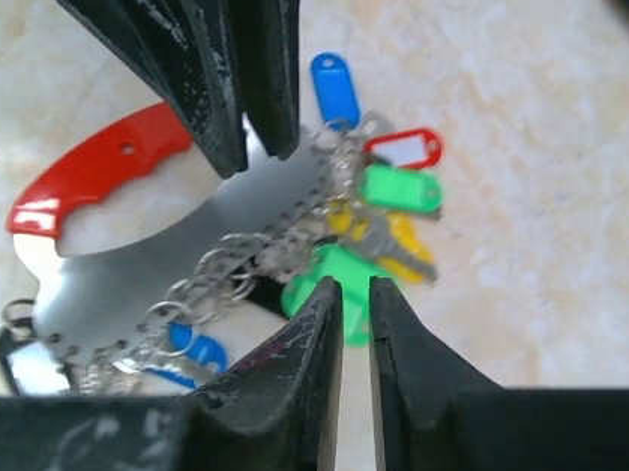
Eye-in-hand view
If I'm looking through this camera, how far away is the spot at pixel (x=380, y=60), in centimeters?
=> Looks like 33.7 centimeters.
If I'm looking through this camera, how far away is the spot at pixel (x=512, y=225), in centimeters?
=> Looks like 32.7 centimeters.
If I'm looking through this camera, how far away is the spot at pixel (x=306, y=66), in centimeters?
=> Looks like 32.2 centimeters.
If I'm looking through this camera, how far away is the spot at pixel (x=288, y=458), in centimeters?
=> Looks like 6.3 centimeters.
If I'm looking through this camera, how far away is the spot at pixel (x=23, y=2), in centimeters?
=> Looks like 28.8 centimeters.
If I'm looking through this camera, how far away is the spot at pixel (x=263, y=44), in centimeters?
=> Looks like 15.7 centimeters.
